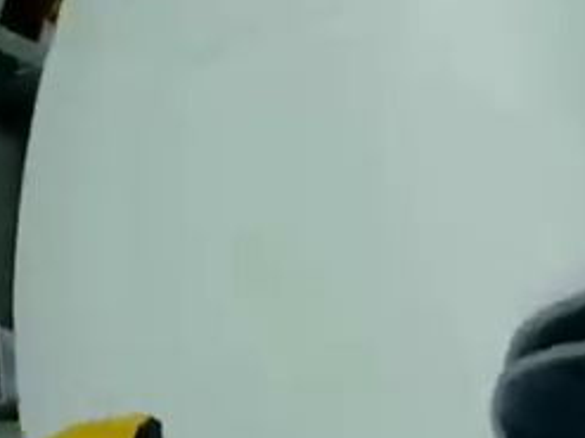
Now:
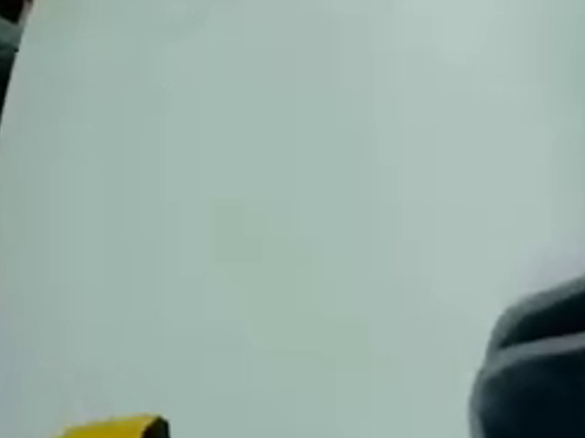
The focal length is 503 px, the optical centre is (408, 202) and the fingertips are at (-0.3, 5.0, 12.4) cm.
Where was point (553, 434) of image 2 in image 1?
[567, 432]
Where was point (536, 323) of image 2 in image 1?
[552, 331]
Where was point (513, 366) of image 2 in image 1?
[532, 369]
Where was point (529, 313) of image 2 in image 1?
[546, 323]
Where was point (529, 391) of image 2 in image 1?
[546, 393]
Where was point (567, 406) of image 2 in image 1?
[580, 405]
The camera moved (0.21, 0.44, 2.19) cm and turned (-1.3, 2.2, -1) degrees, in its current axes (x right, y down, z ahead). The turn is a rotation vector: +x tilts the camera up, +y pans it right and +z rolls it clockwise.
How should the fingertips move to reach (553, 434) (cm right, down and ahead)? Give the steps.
In image 1: (567, 432)
Lens distortion: too large to triangulate
Depth by eye ≈ 21.4 cm
Right of the camera ≈ 6.9 cm
Down from the camera ≈ 11.0 cm
From the fingertips = (right, down, depth) - fingertips = (6.9, 11.0, 21.4) - (-0.3, 5.0, 12.4) = (7.2, 6.0, 9.0) cm
Between the fingers? no
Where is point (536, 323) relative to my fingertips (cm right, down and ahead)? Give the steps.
In image 1: (552, 331)
Lens distortion: small
Without the rotation = (552, 331) rotated by (1.3, -2.2, 1) degrees = (528, 320)
Shift in x = 528 - 536 = -8 px, too small to triangulate
Depth by eye ≈ 22.9 cm
Right of the camera ≈ 6.1 cm
Down from the camera ≈ 5.7 cm
From the fingertips = (right, down, depth) - fingertips = (6.1, 5.7, 22.9) - (-0.3, 5.0, 12.4) = (6.4, 0.7, 10.5) cm
Between the fingers? no
